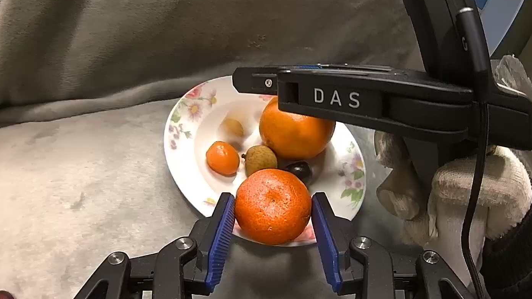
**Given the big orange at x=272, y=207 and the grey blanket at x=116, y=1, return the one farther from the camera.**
The grey blanket

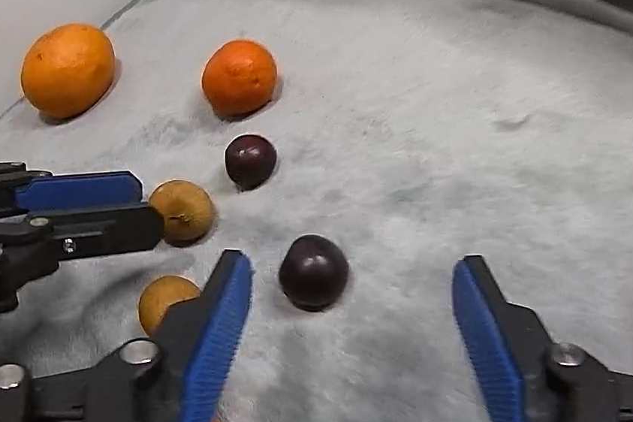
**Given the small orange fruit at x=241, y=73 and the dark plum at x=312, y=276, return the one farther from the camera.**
The small orange fruit

